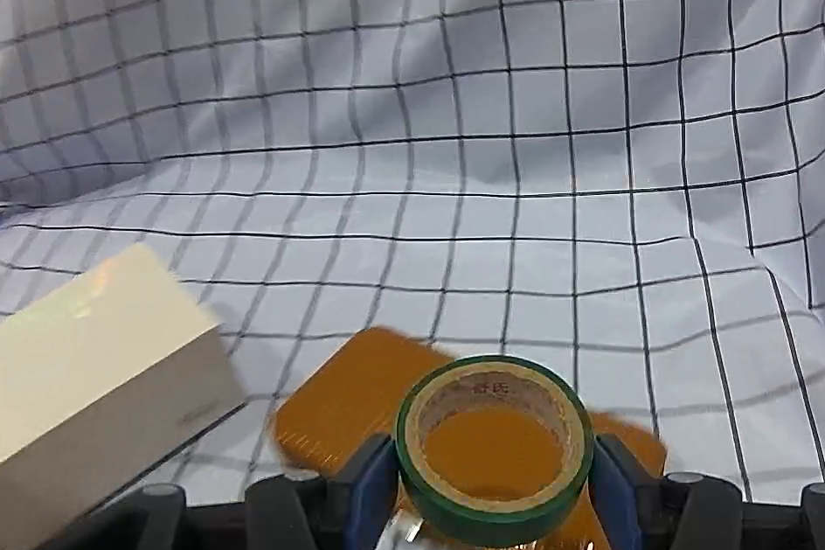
Measure the white rectangular box located at [62, 401] to the black grid located at [752, 90], straight line. [centimetres] Roughly is fine. Number only. Answer: 38
The green tape roll located at [474, 382] — how wide is it in reality? [centimetres] Roughly is fine. Number only. Answer: 4
Find which of the green tape roll located at [474, 382] and the black grid lies farther from the camera. Answer: black grid
